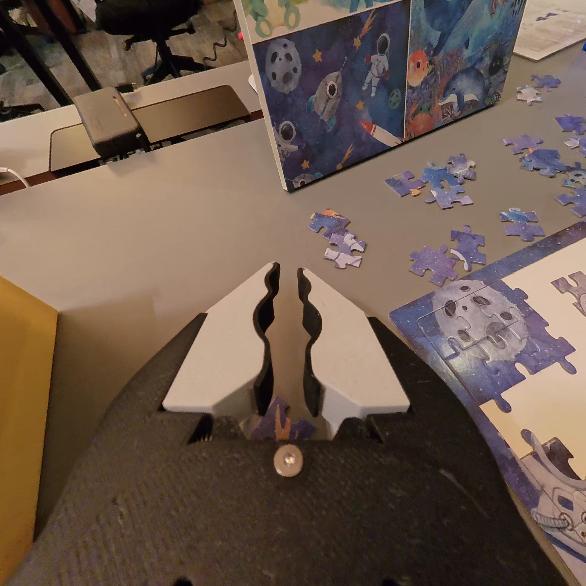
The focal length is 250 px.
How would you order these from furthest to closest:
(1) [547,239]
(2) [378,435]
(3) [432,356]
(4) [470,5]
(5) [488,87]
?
(5) [488,87], (4) [470,5], (1) [547,239], (3) [432,356], (2) [378,435]

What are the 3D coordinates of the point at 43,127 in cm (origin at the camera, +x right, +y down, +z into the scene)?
(-34.8, -23.0, 34.3)

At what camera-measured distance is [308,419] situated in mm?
156

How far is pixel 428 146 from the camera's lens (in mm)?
277

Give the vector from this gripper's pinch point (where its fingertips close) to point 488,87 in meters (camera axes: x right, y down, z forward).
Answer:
(0.229, -0.226, 0.134)

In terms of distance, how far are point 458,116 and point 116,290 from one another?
411 mm

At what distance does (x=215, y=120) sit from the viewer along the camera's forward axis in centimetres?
33.0

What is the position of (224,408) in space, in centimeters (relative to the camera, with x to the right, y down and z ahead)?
(-1.8, 3.0, 6.4)

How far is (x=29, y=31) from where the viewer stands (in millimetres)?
2313

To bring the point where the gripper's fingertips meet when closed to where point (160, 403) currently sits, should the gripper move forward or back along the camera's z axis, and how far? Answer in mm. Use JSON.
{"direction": "back", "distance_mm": 88}

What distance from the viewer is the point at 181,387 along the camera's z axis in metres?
0.069

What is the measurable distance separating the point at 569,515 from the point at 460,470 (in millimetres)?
153

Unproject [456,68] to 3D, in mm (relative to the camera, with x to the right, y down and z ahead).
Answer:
(172, -236, 258)

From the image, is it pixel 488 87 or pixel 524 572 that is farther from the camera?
pixel 488 87

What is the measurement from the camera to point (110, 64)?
2118 mm

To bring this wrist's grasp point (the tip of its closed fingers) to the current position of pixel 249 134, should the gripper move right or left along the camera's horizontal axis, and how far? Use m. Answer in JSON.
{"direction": "left", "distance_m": 0.055}

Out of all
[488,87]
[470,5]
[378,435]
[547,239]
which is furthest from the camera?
[488,87]

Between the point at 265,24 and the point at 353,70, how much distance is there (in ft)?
0.274

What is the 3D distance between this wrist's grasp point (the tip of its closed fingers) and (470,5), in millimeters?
314

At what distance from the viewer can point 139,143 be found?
0.979 feet

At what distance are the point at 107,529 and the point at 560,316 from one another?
0.864 ft

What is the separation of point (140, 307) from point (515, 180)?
0.369m

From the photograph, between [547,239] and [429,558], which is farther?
[547,239]

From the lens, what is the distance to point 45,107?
1.874 metres

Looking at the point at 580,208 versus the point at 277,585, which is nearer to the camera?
the point at 277,585

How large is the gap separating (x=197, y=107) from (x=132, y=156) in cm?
12.2

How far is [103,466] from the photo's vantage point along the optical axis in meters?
0.053
